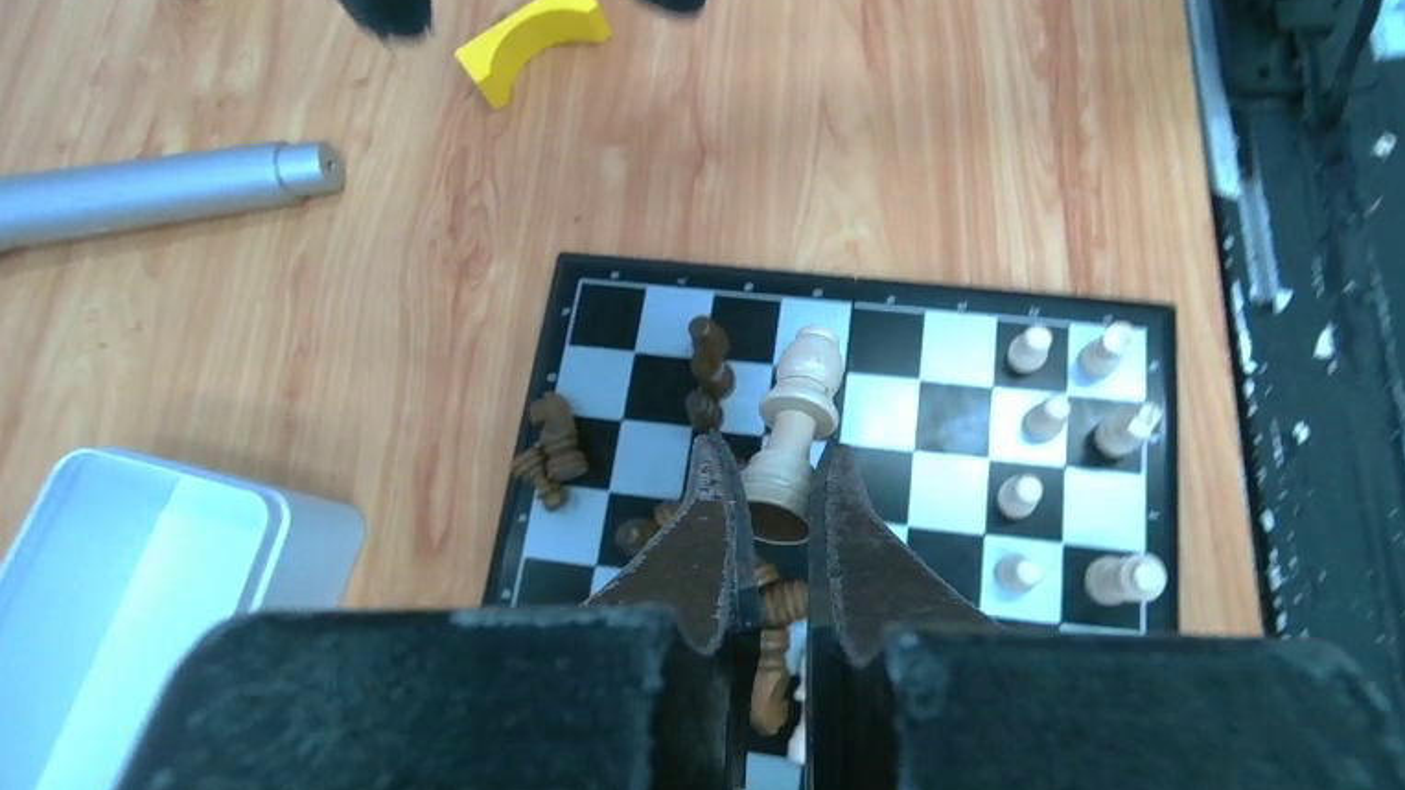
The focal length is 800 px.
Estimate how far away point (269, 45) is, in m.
0.446
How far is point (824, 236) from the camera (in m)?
0.389
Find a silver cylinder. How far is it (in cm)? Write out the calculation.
Pixel: (148, 192)
Edge pixels: (165, 157), (174, 223)
Apparent size = sqrt((174 - 165)^2 + (223 - 157)^2) = 67 px
Physical size: about 3.2 cm
Distance from the camera = focal length * physical size / apparent size = 800 * 3.2 / 67 = 38.2 cm
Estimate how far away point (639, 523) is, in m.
0.315
